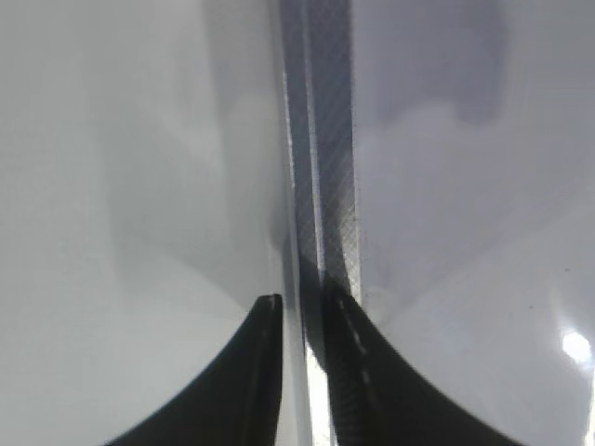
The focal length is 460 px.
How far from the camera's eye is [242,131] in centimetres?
10.0

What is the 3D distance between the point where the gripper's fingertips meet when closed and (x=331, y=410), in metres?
0.019

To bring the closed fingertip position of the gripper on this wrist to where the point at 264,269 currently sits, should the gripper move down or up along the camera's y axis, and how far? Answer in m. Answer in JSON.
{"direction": "up", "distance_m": 0.020}

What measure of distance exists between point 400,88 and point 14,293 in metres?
0.096

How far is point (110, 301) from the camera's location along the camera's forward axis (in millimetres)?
106

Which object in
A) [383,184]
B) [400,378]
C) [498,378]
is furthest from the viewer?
[498,378]

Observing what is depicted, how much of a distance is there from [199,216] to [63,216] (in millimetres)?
28

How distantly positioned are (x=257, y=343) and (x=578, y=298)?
8.8 centimetres

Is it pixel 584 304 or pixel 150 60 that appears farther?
pixel 584 304

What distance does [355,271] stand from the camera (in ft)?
0.368

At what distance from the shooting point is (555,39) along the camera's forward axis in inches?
4.06

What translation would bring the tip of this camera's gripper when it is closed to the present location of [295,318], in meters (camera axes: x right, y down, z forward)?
(-0.003, -0.008, -0.006)

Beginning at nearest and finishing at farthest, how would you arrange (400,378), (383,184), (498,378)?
(400,378) < (383,184) < (498,378)

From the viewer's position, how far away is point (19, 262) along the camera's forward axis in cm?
10.0

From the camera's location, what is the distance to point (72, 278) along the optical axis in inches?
4.06

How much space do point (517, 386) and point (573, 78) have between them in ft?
0.273

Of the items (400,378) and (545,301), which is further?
(545,301)

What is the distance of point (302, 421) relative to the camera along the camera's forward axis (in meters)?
0.123

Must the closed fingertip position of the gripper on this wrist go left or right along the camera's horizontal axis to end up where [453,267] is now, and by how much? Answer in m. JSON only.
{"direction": "right", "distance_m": 0.036}

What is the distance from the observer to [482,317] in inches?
4.74

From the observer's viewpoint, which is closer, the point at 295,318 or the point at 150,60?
the point at 150,60

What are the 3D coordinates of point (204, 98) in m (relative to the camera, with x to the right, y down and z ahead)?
(-0.020, -0.023, 0.096)

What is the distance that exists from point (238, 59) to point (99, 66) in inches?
1.08

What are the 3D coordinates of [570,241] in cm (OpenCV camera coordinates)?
(7.0, 0.9, 11.9)

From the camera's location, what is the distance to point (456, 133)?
106 mm

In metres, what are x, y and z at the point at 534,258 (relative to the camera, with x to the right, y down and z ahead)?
(0.061, 0.013, 0.120)

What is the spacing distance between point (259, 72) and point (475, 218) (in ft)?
0.208
